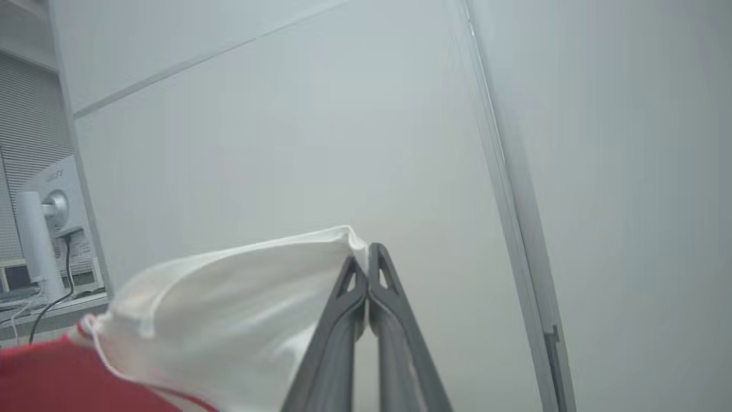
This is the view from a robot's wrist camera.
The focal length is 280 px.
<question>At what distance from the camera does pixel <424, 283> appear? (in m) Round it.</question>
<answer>about 0.56 m</answer>
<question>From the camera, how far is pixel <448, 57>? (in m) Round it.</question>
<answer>about 0.51 m</answer>
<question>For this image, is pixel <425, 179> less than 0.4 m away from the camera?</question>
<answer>no</answer>
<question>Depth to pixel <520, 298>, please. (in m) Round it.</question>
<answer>about 0.53 m</answer>
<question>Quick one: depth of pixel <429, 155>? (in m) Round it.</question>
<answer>about 0.54 m</answer>
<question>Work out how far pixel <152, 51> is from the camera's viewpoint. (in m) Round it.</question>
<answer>about 0.62 m</answer>
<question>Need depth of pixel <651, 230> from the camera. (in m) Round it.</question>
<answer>about 0.47 m</answer>
